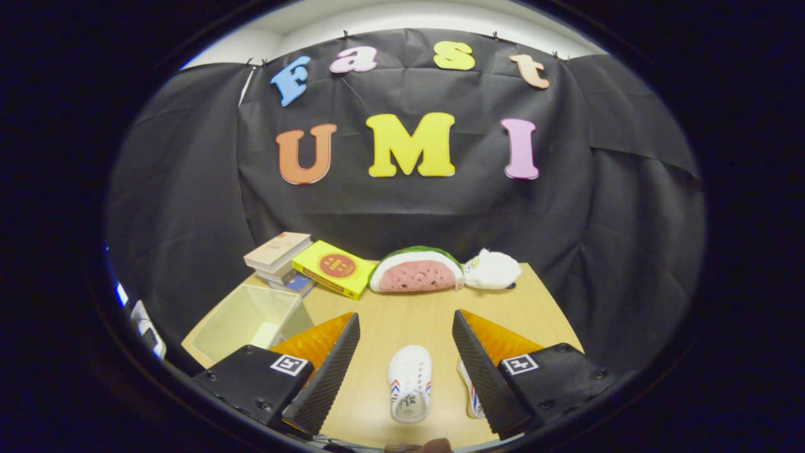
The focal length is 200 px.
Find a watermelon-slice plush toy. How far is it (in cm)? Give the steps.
Pixel: (417, 268)
Edge pixels: (373, 270), (461, 266)
Size in pixels = √((461 − 373)² + (270 − 266)²) = 88 px
Actual size ≈ 27.8 cm
Depth = focal length × actual size ÷ size in pixels = 200 × 27.8 ÷ 88 = 63.2 cm
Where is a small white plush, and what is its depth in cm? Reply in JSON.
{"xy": [493, 268], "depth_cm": 58.3}
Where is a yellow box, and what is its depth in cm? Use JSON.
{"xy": [325, 263], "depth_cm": 63.0}
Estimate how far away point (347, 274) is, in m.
0.619
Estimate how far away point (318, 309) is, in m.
0.515
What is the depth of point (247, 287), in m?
0.364
